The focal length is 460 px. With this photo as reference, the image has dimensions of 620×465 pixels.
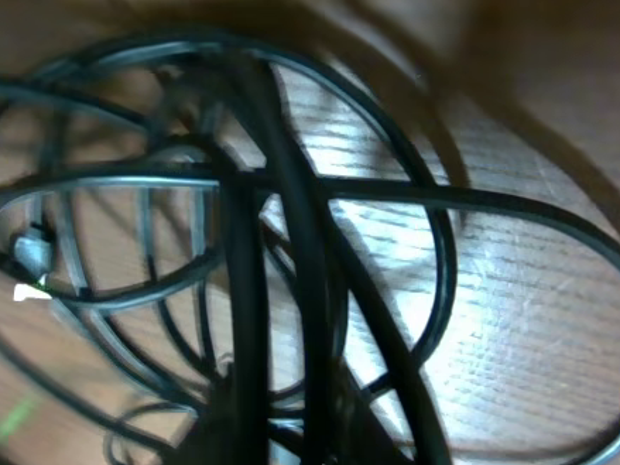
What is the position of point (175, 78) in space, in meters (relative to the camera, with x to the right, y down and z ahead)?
(-0.036, -0.041, 0.119)

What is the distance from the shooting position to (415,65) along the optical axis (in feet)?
0.339

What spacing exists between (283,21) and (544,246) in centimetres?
8.3

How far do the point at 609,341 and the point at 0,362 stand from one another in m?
0.296

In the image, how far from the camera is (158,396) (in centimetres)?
21.1

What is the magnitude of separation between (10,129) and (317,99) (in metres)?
0.114

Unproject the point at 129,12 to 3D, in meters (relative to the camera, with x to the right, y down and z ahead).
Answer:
(-0.048, -0.058, 0.117)

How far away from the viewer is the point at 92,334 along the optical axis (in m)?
0.201

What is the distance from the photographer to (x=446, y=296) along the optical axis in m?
0.130

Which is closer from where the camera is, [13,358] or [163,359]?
[163,359]

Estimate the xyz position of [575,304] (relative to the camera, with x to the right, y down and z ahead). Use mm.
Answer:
(67, 18, 121)

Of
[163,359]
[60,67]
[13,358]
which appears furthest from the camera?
[13,358]

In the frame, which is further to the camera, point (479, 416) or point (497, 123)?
point (479, 416)

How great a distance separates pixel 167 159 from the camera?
0.396 ft

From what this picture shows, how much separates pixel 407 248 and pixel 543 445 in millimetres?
83

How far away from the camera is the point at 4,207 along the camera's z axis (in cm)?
17.4

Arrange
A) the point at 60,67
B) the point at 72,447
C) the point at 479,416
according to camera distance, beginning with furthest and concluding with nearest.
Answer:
the point at 72,447 → the point at 479,416 → the point at 60,67

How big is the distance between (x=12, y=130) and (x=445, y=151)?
144 millimetres

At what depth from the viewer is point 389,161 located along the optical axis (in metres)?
0.117

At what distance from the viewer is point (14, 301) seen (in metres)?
0.213

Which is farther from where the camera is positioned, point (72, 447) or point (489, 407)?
point (72, 447)

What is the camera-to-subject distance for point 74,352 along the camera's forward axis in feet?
0.721
